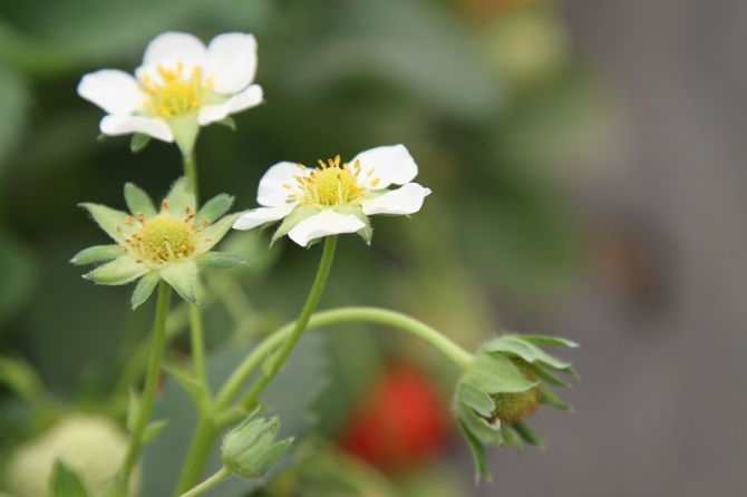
**Question:** More than 100 millimeters between the camera and the yellow flower center @ [331, 184]?
**Answer:** yep

**Question:** Depth reading at the green sepal @ [526, 352]?
**Answer:** 217 millimeters

**Question:** Please report the distance between the lens and the spot at pixel [158, 259].
**Answer:** 215 millimeters

**Question:** Tell me the distance from the camera to the white strawberry flower @ [336, 194].
**Answer:** 221 millimeters

**Question:** Depth of the curved stem @ [329, 321] from the viewer?
**Answer:** 226 millimeters

**Question:** Work out how far the spot at pixel [375, 181] is from the camera's viewpoint.
**Answer:** 224 millimeters

**Question:** What's the length of the vector from the green sepal @ [526, 352] to the white strawberry flower @ [336, 194]?
**Answer:** 34 millimeters

